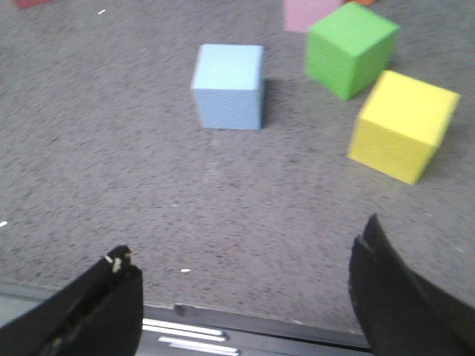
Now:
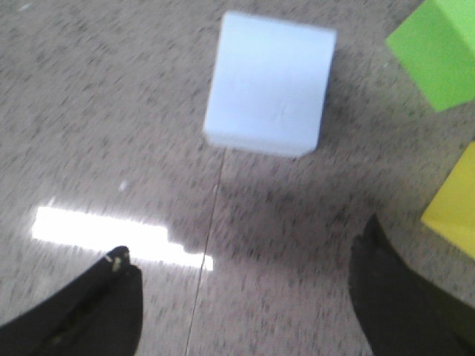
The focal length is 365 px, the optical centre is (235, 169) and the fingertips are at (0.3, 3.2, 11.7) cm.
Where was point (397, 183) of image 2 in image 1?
[328, 140]
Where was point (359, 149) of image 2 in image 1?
[300, 124]
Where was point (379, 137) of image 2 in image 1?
[311, 117]
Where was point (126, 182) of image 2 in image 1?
[150, 151]
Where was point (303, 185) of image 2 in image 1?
[265, 145]
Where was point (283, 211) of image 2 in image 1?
[252, 159]
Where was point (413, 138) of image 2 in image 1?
[333, 115]
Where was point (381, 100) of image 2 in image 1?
[308, 99]
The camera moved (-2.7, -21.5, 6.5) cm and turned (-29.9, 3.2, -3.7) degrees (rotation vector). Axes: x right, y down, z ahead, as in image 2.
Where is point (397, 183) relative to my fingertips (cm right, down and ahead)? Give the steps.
Match in image 1: (328, 140)
Lens distortion: small
With the camera's turn undone = (328, 140) rotated by (29.9, -3.2, 3.7) degrees = (332, -72)
Parallax in y = -72 − 183 = -255 px
Pixels from centre = -72 − 169 = -241 px
Depth = (focal length × move down − pixels from centre × move ahead) / parallax = (365 × (-21.5) − (-241) × 6.5) / (-255) = (-7847.5 − (-1566.5)) / (-255) = -6281 / (-255) = 24.6 cm
Right of the camera = (x − centre x) × depth / focal length = (397 − 235) × 24.6 / 365 = 10.9 cm
Down from the camera = (y − centre y) × depth / focal length = (183 − 169) × 24.6 / 365 = 0.9 cm
From the fingertips = (right, down, depth) − fingertips = (10.9, 0.9, 24.6) − (0.3, 3.2, 11.7) = (10.6, -2.3, 12.9) cm
Would the fingertips close on that exact spot? no
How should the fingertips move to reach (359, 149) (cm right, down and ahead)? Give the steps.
Match in image 1: (300, 124)
Lens distortion: small
With the camera's turn undone = (300, 124) rotated by (29.9, -3.2, 3.7) degrees = (302, -98)
Parallax in y = -98 − 149 = -247 px
Pixels from centre = -98 − 169 = -267 px
Depth = (focal length × move down − pixels from centre × move ahead) / parallax = (365 × (-21.5) − (-267) × 6.5) / (-247) = (-7847.5 − (-1735.5)) / (-247) = -6112 / (-247) = 24.7 cm
Right of the camera = (x − centre x) × depth / focal length = (359 − 235) × 24.7 / 365 = 8.4 cm
Down from the camera = (y − centre y) × depth / focal length = (149 − 169) × 24.7 / 365 = -1.4 cm
From the fingertips = (right, down, depth) − fingertips = (8.4, -1.4, 24.7) − (0.3, 3.2, 11.7) = (8.1, -4.6, 13.0) cm
Would the fingertips close on that exact spot? no
